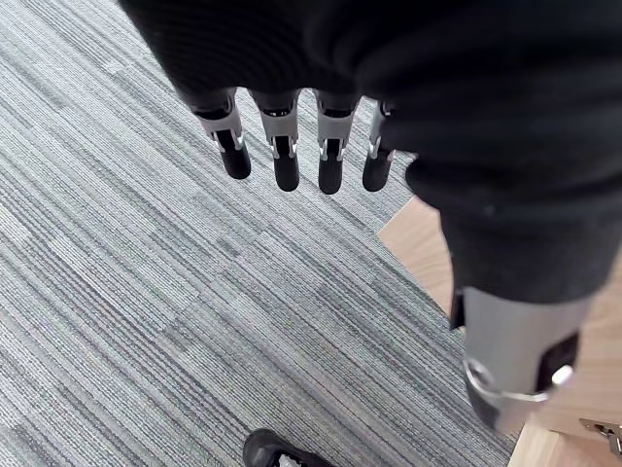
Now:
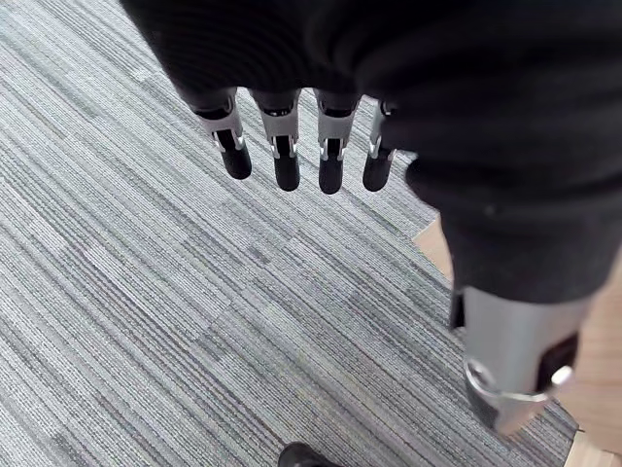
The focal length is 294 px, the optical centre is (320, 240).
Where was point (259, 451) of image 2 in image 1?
[225, 438]
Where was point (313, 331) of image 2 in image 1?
[281, 321]
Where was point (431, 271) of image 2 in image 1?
[394, 265]
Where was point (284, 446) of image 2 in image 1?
[249, 432]
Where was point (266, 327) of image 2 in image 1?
[235, 318]
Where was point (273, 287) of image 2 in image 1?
[242, 279]
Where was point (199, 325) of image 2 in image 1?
[166, 316]
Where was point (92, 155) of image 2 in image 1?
[59, 145]
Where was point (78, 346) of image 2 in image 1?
[40, 337]
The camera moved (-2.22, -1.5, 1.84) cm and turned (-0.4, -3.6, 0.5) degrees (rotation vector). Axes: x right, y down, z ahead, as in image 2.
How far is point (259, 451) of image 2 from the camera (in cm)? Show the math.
Match in image 1: (225, 438)
Lens distortion: small
With the camera's turn undone = (225, 438) rotated by (0.4, 3.6, -0.5) degrees = (247, 432)
Parallax in y = 432 − 451 = -19 px
Pixels from centre = 432 − 240 = 192 px
Depth = (focal length × move down − pixels from centre × move ahead) / parallax = (294 × (-1.5) − 192 × 1.84) / (-19) = (-441 − 353.28) / (-19) = -794.28 / (-19) = 41.8 cm
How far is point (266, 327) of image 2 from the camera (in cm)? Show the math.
Match in image 1: (235, 318)
Lens distortion: small
With the camera's turn undone = (235, 318) rotated by (0.4, 3.6, -0.5) degrees = (255, 315)
Parallax in y = 315 − 327 = -12 px
Pixels from centre = 315 − 240 = 75 px
Depth = (focal length × move down − pixels from centre × move ahead) / parallax = (294 × (-1.5) − 75 × 1.84) / (-12) = (-441 − 138) / (-12) = -579 / (-12) = 48.2 cm
